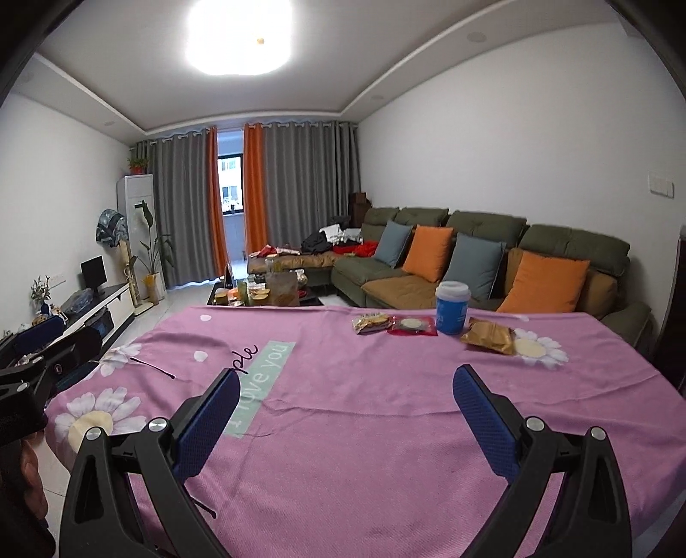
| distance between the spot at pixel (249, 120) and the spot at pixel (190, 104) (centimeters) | 104 |
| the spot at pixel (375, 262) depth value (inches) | 96 |
